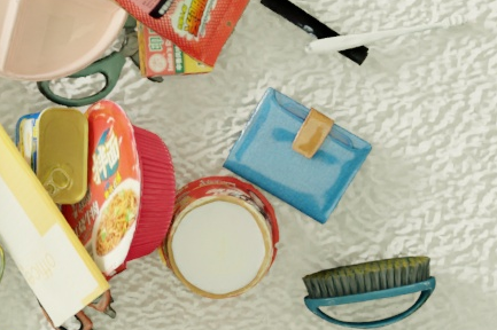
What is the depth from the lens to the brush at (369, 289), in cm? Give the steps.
Opposite edges: (304, 303), (435, 282)
Actual span parallel to the image plane: about 14.5 cm
Apparent span = sqrt((435 - 304)^2 + (303 - 282)^2) = 133 px
Focal length: about 1050 px
Depth = focal length * actual span / apparent span = 1050 * 14.5 / 133 = 114.5 cm
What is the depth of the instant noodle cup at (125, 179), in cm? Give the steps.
Opposite edges: (145, 128), (106, 277)
Actual span parallel to the image plane: about 16.3 cm
Apparent span = sqrt((145 - 106)^2 + (277 - 128)^2) = 154 px
Depth = focal length * actual span / apparent span = 1050 * 16.3 / 154 = 111.1 cm
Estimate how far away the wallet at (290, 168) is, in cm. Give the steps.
Opposite edges: (246, 124), (350, 184)
Actual span parallel to the image plane: about 13.1 cm
Apparent span = sqrt((350 - 246)^2 + (184 - 124)^2) = 120 px
Depth = focal length * actual span / apparent span = 1050 * 13.1 / 120 = 114.6 cm
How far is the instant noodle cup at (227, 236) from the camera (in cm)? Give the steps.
Opposite edges: (219, 175), (219, 298)
Actual span parallel to the image plane: about 13.3 cm
Apparent span = 298 - 175 = 123 px
Depth = focal length * actual span / apparent span = 1050 * 13.3 / 123 = 113.5 cm
